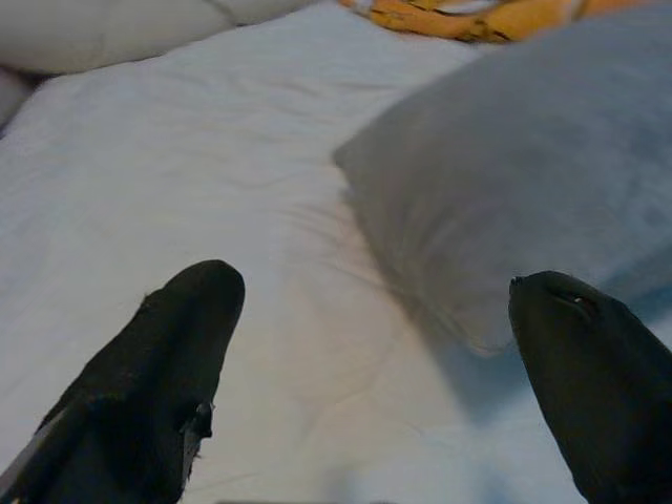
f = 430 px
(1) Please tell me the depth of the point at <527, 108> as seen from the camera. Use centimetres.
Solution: approximately 23.6 cm
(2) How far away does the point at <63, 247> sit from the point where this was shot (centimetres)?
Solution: approximately 46.2 cm
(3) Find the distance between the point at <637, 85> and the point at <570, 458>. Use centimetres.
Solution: approximately 23.4 cm
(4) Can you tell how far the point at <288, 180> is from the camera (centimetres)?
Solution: approximately 49.5 cm
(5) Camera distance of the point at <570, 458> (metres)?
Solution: approximately 0.077 m
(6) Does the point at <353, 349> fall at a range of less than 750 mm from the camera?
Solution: yes
